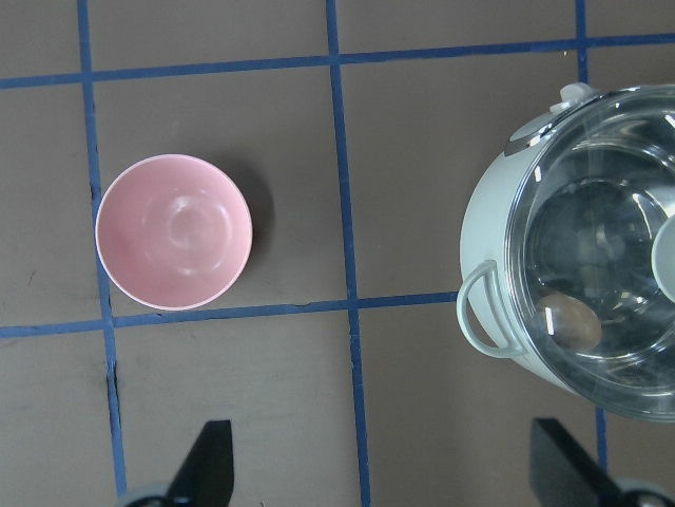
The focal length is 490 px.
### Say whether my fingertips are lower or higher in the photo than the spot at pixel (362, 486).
Higher.

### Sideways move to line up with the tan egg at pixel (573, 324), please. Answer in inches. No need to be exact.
Right 7in.

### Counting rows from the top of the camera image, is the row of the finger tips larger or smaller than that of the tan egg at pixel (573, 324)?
Larger.

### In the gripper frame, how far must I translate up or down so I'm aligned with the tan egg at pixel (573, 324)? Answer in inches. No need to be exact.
Down 1in.

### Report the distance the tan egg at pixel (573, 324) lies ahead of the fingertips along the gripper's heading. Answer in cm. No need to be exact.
25cm.

